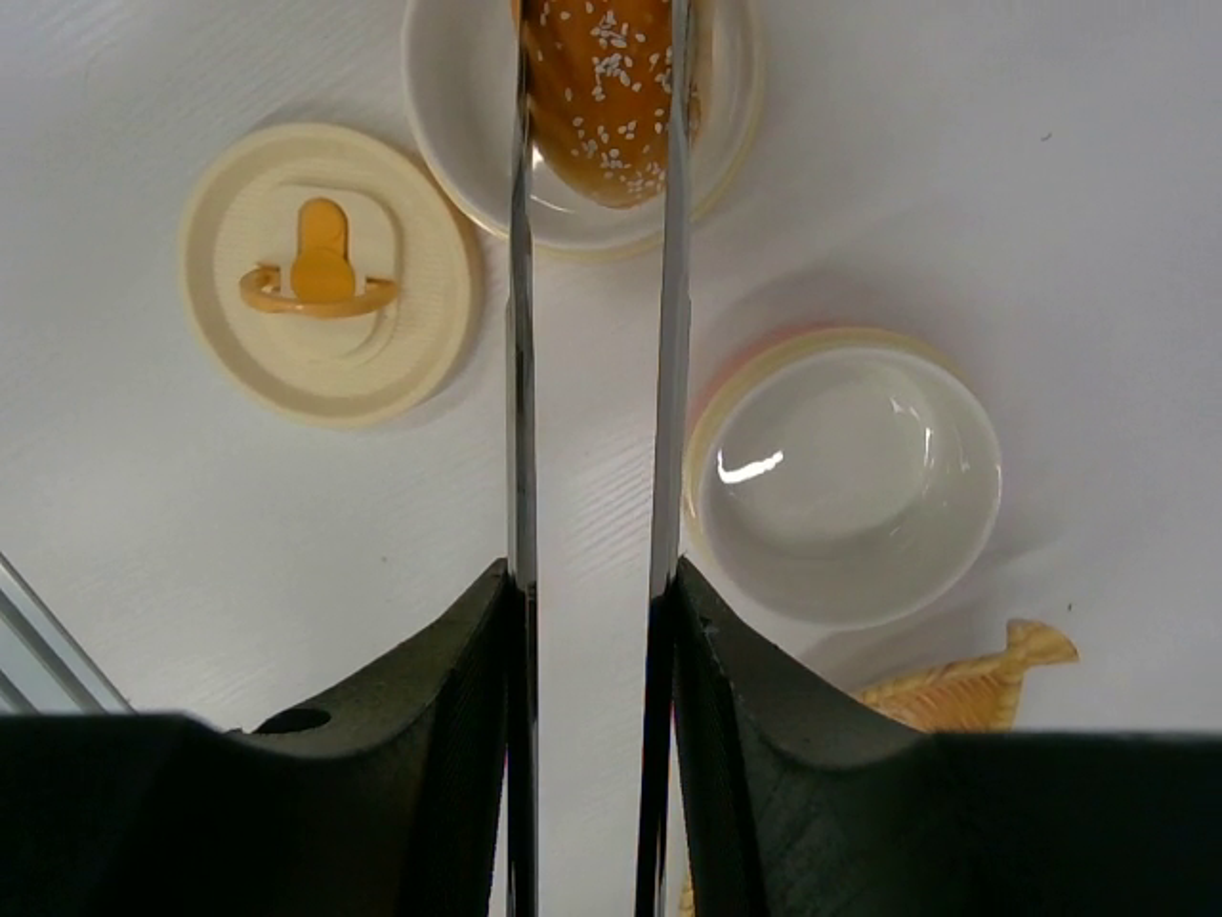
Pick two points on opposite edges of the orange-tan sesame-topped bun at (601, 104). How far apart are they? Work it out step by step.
True size ≈ 3.2 cm
Edges: (531, 104), (669, 104)
Size in the image = 669 - 531 = 138 px
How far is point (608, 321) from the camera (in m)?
0.30
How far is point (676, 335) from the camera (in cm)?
30.0
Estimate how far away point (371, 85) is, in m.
0.28
